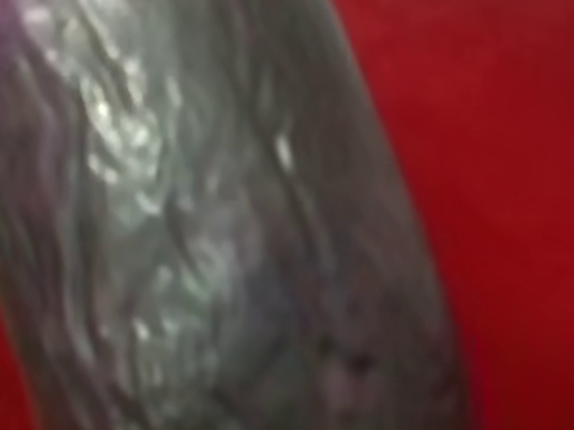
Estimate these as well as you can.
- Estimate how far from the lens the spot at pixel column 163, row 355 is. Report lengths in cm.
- 9.4 cm
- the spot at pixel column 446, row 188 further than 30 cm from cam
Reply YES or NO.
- YES
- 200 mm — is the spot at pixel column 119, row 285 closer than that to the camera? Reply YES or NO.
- YES
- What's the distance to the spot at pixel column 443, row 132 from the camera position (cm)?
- 46.6 cm
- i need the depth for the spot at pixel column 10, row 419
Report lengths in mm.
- 457 mm
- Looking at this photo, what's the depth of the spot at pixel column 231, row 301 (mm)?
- 93 mm
